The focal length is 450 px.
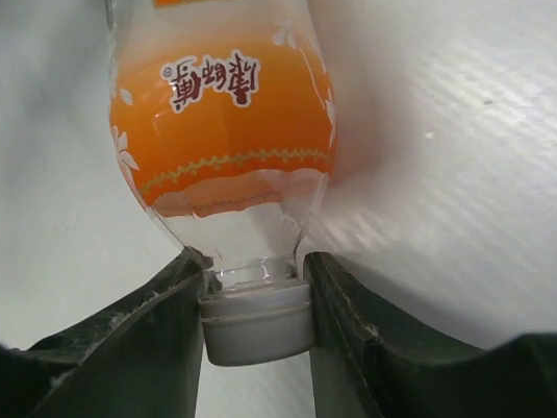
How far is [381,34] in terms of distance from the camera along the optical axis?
0.144m

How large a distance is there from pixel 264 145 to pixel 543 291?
7.8 cm

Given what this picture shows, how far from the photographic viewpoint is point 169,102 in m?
0.104

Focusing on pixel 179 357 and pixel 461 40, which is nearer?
pixel 179 357

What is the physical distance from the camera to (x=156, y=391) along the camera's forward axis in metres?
0.077

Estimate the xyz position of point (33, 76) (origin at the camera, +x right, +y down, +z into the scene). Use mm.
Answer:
(-174, -94, 310)

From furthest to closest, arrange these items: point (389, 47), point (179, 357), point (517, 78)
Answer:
point (389, 47) > point (517, 78) > point (179, 357)

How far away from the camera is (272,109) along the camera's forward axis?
10.7 cm

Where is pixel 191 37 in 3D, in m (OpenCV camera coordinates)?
(-0.021, -0.041, 0.106)

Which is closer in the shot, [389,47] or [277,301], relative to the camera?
[277,301]

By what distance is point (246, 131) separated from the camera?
10.5 cm

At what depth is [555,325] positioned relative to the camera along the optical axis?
11.2 cm

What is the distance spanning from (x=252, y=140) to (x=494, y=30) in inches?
2.93

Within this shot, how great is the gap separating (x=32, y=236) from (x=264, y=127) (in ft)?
0.847

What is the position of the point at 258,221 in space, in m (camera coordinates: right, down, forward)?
(-0.005, 0.003, 0.114)

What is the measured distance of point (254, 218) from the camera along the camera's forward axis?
0.113 meters

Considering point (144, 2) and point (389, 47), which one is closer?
point (144, 2)

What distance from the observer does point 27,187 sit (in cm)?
31.1

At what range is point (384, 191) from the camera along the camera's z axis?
0.141 m

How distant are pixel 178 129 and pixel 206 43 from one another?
22mm

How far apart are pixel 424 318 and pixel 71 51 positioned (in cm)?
26.0

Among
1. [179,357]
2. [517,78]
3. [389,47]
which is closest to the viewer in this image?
[179,357]

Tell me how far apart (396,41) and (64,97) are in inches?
8.79
